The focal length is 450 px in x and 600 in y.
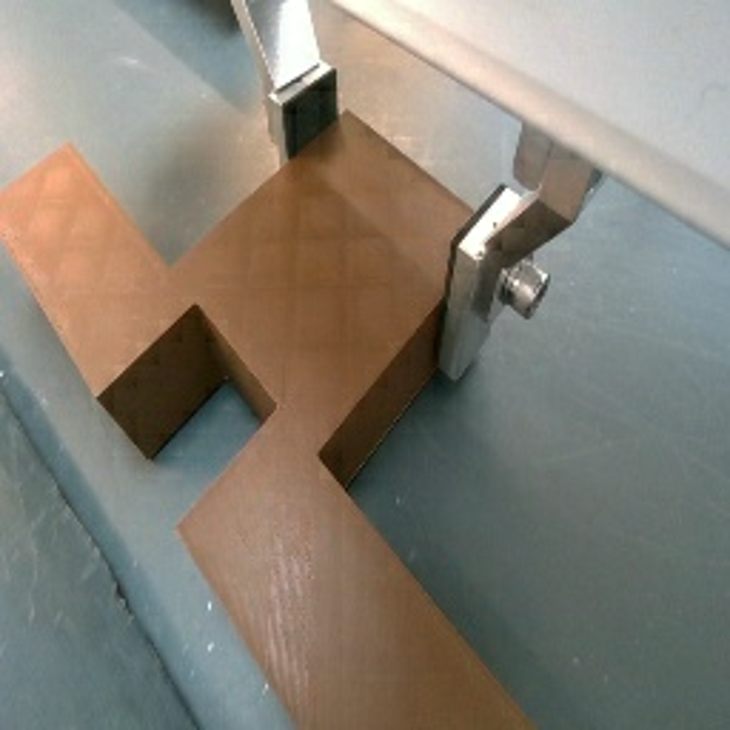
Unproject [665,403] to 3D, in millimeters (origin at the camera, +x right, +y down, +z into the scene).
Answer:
(97, 9, 139)

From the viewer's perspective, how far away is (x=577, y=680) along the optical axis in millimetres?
111

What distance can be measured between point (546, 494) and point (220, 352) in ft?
0.331

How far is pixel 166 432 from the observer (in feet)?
0.446

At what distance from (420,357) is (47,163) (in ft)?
0.437

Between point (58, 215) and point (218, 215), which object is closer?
point (58, 215)

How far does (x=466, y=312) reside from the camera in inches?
4.74

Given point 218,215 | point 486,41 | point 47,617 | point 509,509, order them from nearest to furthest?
1. point 486,41
2. point 47,617
3. point 509,509
4. point 218,215

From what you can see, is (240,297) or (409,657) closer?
(409,657)

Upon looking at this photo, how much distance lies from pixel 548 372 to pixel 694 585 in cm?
5.7

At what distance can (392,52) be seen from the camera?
210 millimetres

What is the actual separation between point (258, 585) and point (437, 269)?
80 mm

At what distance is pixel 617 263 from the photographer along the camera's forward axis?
0.525 feet

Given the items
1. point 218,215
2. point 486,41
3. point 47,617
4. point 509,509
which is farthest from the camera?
point 218,215

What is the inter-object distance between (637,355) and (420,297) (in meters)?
0.078

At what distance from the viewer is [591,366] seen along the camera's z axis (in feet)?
0.473

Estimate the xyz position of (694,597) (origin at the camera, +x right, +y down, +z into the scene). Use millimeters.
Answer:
(90, 47, 117)

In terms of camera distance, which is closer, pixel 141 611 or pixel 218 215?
pixel 141 611

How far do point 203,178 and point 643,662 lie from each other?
19.0 centimetres

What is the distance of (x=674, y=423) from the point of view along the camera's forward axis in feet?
0.447

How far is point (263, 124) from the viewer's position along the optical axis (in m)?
0.193

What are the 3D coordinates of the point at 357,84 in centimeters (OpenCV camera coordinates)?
(0.0, -9.6, 20.2)

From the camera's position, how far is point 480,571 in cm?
12.1
